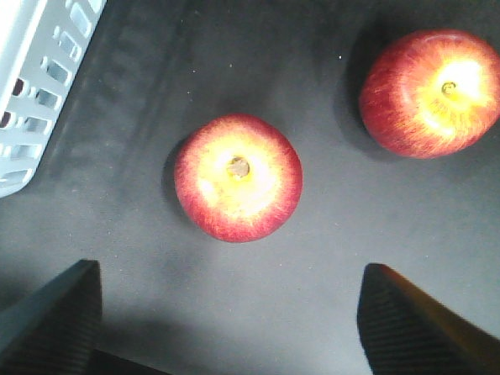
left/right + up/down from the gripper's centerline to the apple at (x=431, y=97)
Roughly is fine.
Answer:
12cm to the right, 3cm up
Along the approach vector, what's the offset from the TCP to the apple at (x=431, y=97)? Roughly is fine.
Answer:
about 15cm
